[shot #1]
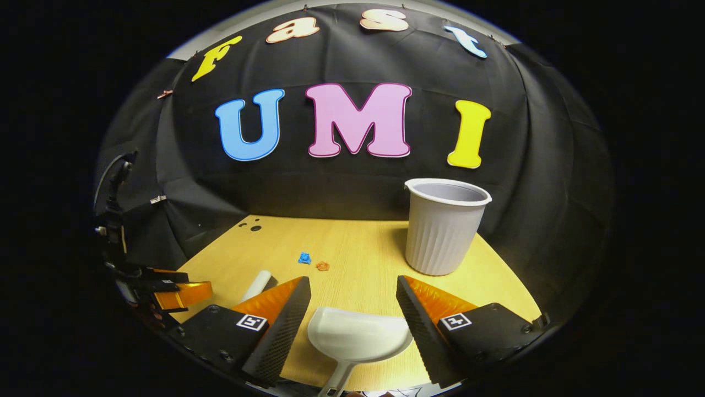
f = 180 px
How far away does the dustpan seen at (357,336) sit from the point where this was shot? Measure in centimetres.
From the lens, the dustpan seen at (357,336) is about 25.0 centimeters away.
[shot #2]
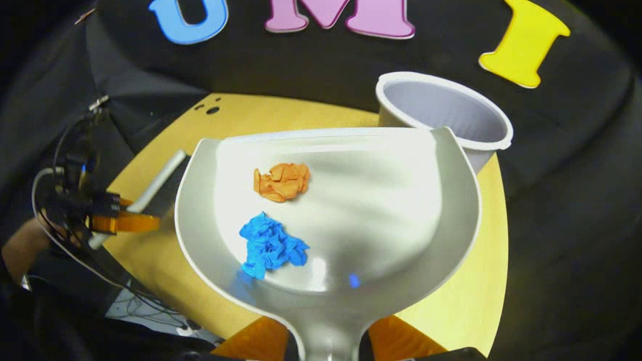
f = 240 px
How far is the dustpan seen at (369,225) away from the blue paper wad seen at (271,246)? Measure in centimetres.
The straight-line distance between the dustpan seen at (369,225) and the blue paper wad seen at (271,246) is 7.2 centimeters.
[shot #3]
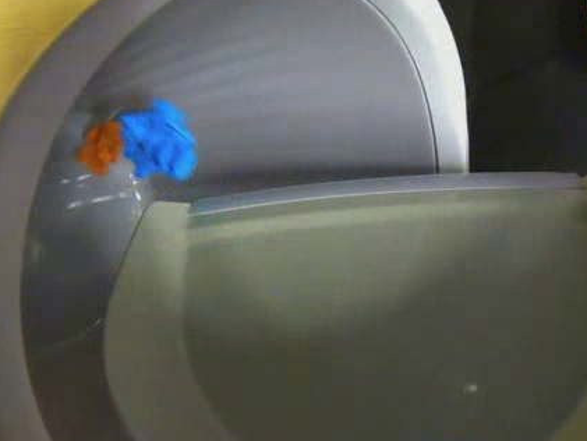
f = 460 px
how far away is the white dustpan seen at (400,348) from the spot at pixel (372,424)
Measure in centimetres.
The distance of the spot at pixel (372,424) from the white dustpan seen at (400,348) is about 3.5 centimeters.
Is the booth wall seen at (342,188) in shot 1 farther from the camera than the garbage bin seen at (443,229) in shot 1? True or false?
true
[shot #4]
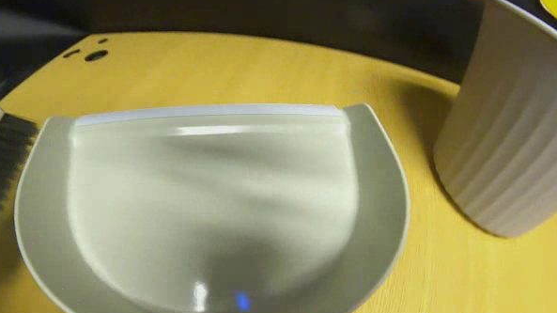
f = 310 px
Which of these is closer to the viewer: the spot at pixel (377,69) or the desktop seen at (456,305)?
Between the spot at pixel (377,69) and the desktop seen at (456,305), the one that comes first in depth is the desktop seen at (456,305).
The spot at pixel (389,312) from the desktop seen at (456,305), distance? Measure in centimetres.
As the crow flies, the spot at pixel (389,312) to the desktop seen at (456,305) is 7.4 centimeters.
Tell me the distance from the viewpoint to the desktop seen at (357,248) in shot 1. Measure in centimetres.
Looking through the camera, the desktop seen at (357,248) in shot 1 is about 56.6 centimeters away.
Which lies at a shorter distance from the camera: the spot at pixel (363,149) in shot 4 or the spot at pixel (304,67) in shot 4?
Comparing the spot at pixel (363,149) in shot 4 with the spot at pixel (304,67) in shot 4, the nearer to the camera is the spot at pixel (363,149) in shot 4.
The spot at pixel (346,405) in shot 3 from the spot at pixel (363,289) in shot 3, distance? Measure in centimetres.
Between the spot at pixel (346,405) in shot 3 and the spot at pixel (363,289) in shot 3, the distance is 5.1 centimeters.
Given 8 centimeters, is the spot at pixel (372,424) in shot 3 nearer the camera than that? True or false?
false
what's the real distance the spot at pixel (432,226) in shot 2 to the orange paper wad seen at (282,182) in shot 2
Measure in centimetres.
Measured point to point, the spot at pixel (432,226) in shot 2 and the orange paper wad seen at (282,182) in shot 2 are 11.8 centimeters apart.
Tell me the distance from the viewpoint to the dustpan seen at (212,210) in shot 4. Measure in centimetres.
The image puts the dustpan seen at (212,210) in shot 4 at a depth of 16.6 centimeters.
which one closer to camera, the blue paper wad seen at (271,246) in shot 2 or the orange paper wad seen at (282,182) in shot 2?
Comparing the blue paper wad seen at (271,246) in shot 2 and the orange paper wad seen at (282,182) in shot 2, the smaller distance from the camera belongs to the blue paper wad.
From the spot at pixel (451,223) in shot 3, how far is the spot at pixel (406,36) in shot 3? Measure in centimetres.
The segment joining the spot at pixel (451,223) in shot 3 and the spot at pixel (406,36) in shot 3 has a length of 9.7 centimeters.
